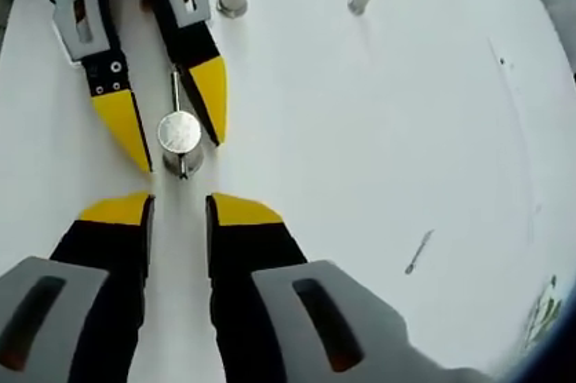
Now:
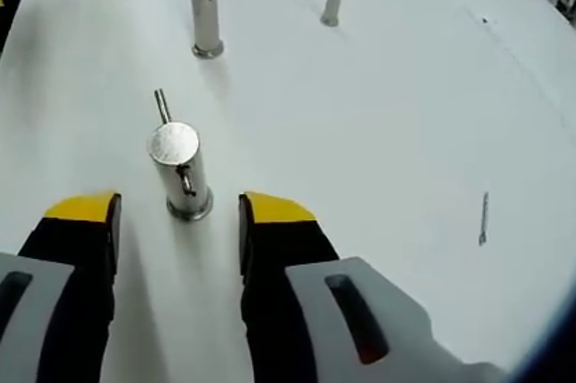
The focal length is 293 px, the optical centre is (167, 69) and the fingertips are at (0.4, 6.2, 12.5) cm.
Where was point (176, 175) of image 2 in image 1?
[176, 155]
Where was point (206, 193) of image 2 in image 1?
[198, 156]
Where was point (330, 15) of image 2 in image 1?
[358, 3]
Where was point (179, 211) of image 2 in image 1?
[172, 167]
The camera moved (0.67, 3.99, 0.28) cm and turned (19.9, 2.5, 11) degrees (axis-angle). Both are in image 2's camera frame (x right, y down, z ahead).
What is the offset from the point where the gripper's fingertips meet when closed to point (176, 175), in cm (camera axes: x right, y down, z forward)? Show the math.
In image 1: (176, 155)
Lens distortion: small
Corrected for the turn = (176, 155) rotated by (-19.9, -2.5, -11) degrees = (194, 280)
Parallax in y = 280 − 175 = 105 px
Pixels from centre = 280 − 69 = 211 px
Depth = (focal length × move down − pixels from centre × move ahead) / parallax = (293 × 3.99 − 211 × 0.28) / 105 = (1169.07 − 59.08) / 105 = 1109.99 / 105 = 10.6 cm
Right of the camera ≈ 0.4 cm
Down from the camera ≈ 4.0 cm
Offset = (right, down, depth) − fingertips = (0.4, 4.0, 10.6) − (0.4, 6.2, 12.5) = (0.0, -2.2, -1.9) cm
Is that point where the fingertips would close? no
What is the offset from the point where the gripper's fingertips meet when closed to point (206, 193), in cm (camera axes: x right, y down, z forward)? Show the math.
In image 1: (198, 156)
Lens distortion: small
Corrected for the turn = (198, 156) rotated by (-19.9, -2.5, -11) degrees = (219, 275)
Parallax in y = 275 − 193 = 82 px
Pixels from centre = 275 − 69 = 206 px
Depth = (focal length × move down − pixels from centre × move ahead) / parallax = (293 × 3.99 − 206 × 0.28) / 82 = (1169.07 − 57.68) / 82 = 1111.39 / 82 = 13.6 cm
Right of the camera ≈ 1.9 cm
Down from the camera ≈ 6.1 cm
Offset = (right, down, depth) − fingertips = (1.9, 6.1, 13.6) − (0.4, 6.2, 12.5) = (1.5, -0.1, 1.1) cm
Is that point where the fingertips would close? maybe
